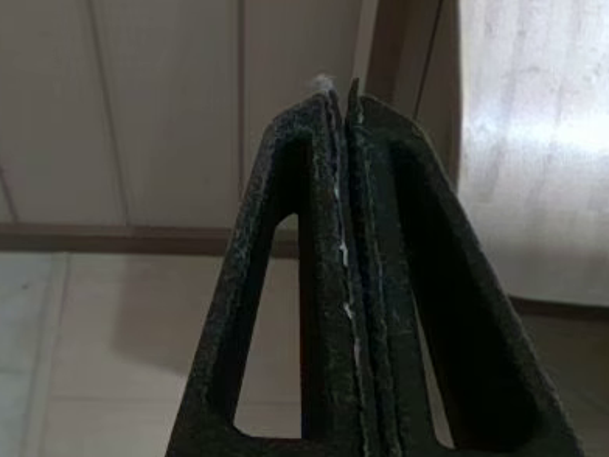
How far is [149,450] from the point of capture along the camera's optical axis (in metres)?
0.908

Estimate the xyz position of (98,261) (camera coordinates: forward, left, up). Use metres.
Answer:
(0.954, 0.197, -0.031)

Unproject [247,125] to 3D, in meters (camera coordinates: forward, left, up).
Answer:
(0.824, 0.047, 0.086)

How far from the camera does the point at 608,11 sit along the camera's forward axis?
1.064 feet

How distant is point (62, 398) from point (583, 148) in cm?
68.0

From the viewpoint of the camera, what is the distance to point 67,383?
894 mm

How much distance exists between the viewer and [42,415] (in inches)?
34.60

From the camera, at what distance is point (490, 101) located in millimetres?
300

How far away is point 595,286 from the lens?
318mm

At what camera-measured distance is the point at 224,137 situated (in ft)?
2.739

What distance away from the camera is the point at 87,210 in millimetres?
926

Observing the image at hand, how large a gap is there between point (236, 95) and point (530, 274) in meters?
0.504

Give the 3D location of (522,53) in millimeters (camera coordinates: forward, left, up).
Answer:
(311, -67, 54)

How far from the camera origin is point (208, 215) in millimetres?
930
